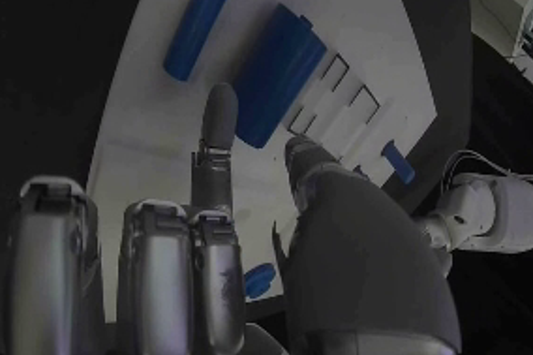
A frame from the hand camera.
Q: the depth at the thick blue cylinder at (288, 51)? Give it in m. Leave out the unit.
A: 0.119
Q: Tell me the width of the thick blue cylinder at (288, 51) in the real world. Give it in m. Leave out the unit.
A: 0.031
